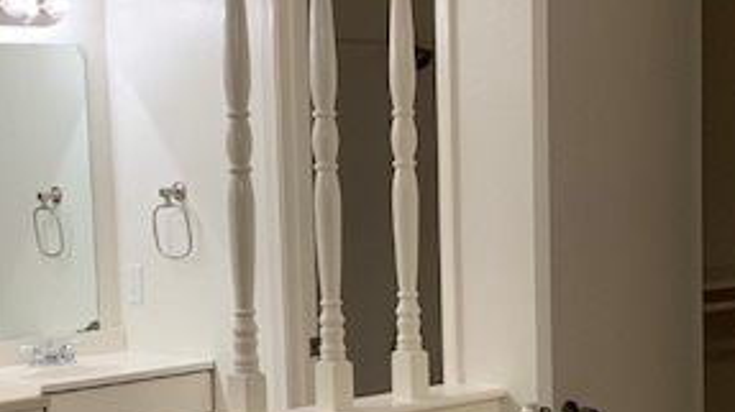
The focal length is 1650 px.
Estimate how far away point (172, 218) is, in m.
5.232
